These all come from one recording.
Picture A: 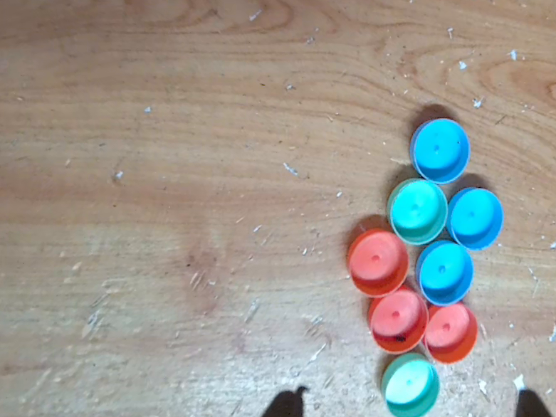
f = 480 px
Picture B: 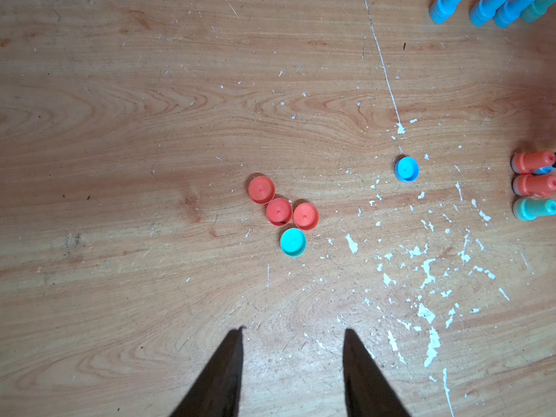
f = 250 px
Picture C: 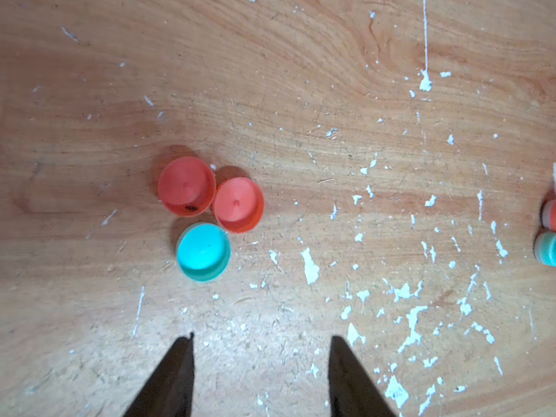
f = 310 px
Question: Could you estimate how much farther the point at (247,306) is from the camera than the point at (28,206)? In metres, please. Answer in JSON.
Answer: {"answer_m": 0.050}

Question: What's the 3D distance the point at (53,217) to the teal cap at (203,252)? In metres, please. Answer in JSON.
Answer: {"answer_m": 0.066}

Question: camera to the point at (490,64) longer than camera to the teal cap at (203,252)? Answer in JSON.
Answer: {"answer": true}

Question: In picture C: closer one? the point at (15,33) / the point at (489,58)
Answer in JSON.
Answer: {"answer": "point at (15,33)"}

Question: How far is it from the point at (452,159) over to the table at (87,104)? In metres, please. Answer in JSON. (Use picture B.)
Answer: {"answer_m": 0.392}

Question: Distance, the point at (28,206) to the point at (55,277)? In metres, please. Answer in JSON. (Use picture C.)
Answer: {"answer_m": 0.030}

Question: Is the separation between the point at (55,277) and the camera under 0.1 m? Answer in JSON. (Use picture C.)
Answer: {"answer": false}

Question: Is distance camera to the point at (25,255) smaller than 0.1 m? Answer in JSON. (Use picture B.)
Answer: {"answer": false}

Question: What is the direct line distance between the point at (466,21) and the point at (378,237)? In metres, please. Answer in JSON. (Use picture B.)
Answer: {"answer_m": 0.299}

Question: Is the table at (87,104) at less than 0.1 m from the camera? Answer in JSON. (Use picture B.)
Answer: {"answer": false}

